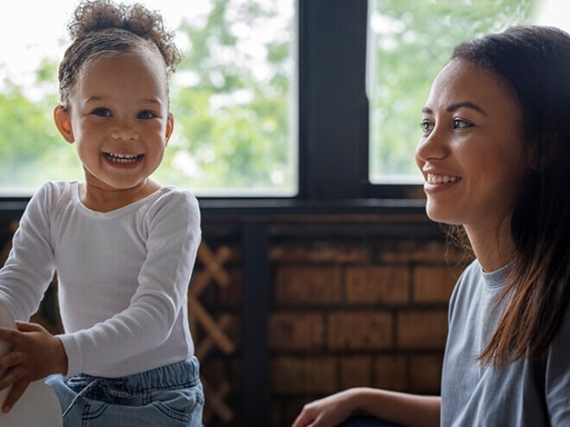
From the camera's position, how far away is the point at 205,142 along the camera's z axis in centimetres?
248

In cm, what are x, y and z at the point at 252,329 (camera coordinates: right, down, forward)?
(-11, 41, 254)

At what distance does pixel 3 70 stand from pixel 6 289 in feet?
4.76

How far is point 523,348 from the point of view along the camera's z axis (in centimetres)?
98

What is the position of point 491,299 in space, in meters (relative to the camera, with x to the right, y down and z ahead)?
(0.33, 0.14, 1.13)

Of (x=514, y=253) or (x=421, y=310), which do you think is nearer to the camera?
(x=514, y=253)

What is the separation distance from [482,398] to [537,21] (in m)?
1.67

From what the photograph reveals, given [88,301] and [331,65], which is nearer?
[88,301]

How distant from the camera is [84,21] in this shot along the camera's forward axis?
104cm

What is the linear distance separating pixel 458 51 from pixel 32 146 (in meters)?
1.74

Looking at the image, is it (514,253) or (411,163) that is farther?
(411,163)

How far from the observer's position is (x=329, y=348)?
2604 millimetres

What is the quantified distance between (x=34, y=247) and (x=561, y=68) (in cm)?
80

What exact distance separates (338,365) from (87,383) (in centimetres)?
168

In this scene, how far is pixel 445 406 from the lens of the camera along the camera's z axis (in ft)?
3.97

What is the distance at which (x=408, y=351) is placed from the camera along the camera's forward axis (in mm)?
2627

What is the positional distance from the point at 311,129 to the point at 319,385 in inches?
36.6

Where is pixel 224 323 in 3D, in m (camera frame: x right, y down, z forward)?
(-0.22, 0.39, 2.56)

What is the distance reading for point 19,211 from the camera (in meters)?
2.44

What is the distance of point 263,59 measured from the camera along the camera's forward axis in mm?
2572

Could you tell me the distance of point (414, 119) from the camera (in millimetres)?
2588
